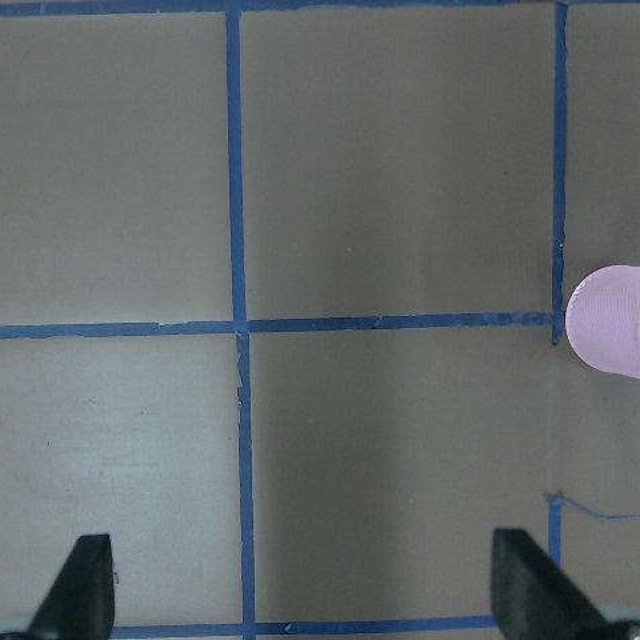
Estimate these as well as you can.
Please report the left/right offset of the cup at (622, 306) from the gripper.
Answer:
right 9 in
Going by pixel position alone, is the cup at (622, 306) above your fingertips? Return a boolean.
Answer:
true
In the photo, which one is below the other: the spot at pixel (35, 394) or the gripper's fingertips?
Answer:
the gripper's fingertips
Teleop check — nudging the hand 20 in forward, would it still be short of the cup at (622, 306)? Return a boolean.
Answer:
false
